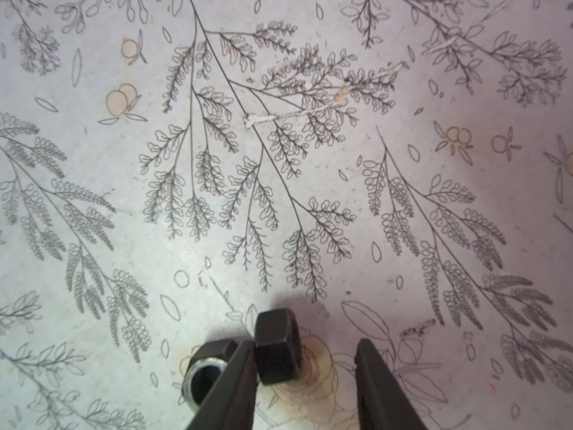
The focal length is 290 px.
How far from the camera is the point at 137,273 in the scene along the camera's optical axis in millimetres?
119

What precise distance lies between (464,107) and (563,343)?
8.7 centimetres

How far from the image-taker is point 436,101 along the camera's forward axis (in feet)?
0.330

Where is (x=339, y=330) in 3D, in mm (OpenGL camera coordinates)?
(20, -40, -110)

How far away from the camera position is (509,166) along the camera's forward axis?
9.9 centimetres

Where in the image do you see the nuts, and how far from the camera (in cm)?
[276, 347], 9.5 cm

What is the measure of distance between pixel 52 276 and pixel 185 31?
10.5 centimetres

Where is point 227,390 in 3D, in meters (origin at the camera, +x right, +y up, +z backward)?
(-0.014, -0.040, -0.076)

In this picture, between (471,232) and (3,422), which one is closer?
(471,232)

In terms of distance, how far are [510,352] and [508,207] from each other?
4.9cm

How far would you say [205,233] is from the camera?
0.377 ft

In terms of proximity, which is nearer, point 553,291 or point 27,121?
point 553,291

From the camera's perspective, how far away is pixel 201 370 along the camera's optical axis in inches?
4.19

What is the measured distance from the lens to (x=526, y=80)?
9.6cm

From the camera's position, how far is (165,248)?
0.117 meters

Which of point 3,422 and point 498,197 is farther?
point 3,422

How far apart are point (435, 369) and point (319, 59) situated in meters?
0.116

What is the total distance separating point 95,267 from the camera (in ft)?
0.399
